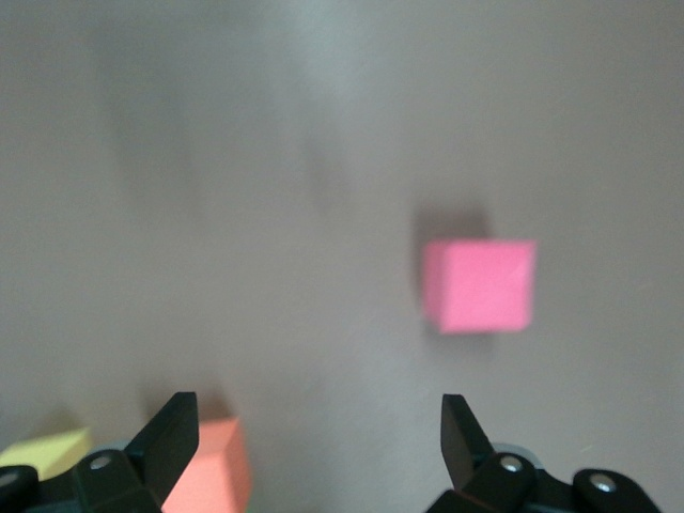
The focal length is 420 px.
Question: What left/right and up/down correction puts the yellow block at x=53, y=454 dead ahead of the jaws?
Options: right 20.7 cm / down 9.4 cm | left 20.7 cm / up 9.4 cm | left 20.7 cm / down 9.4 cm | right 20.7 cm / up 9.4 cm
Answer: left 20.7 cm / down 9.4 cm

Question: how far sideways is the orange block at x=215, y=485 from the tool tip
Options: right 7.9 cm | left 7.9 cm
Answer: left 7.9 cm

Question: wrist view, how much up or down to line the jaws with the orange block at x=215, y=485?
Options: down 10.2 cm | up 10.2 cm
Answer: down 10.2 cm

Question: Give the along-axis distance from the fingertip plane to the yellow block at x=53, y=454.
Options: 25.7 cm | 13.4 cm | 7.0 cm
Answer: 13.4 cm

Question: Along the gripper's pointing direction, how far is the fingertip plane from the orange block at x=215, y=485?
Options: 10.9 cm | 49.0 cm | 23.1 cm
Answer: 10.9 cm

